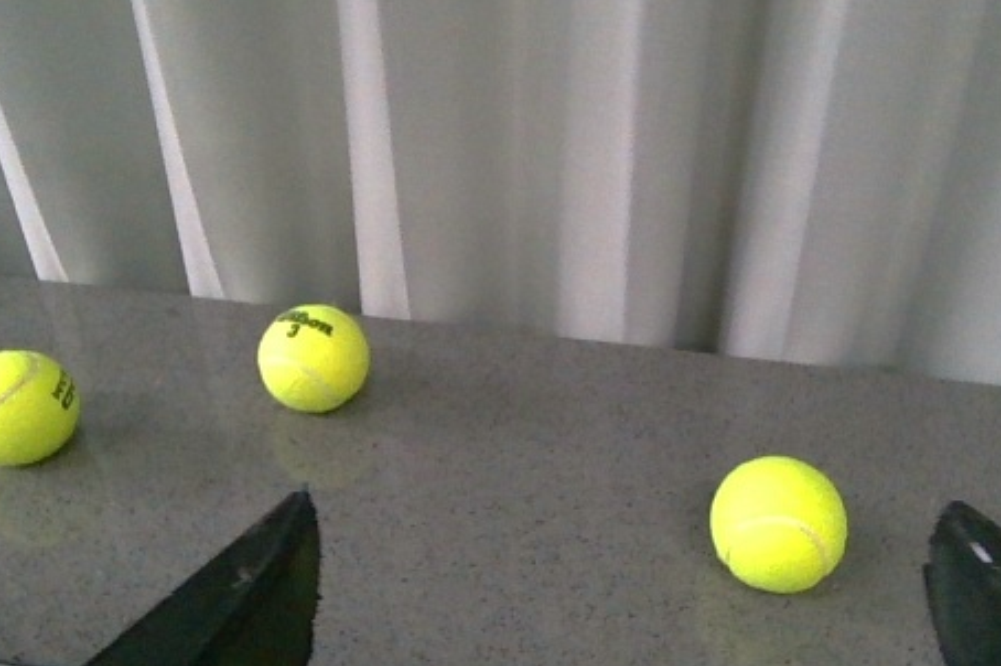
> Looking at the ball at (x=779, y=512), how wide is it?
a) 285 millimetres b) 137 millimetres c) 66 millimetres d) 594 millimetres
c)
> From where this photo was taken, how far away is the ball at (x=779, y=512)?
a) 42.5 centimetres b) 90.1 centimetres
a)
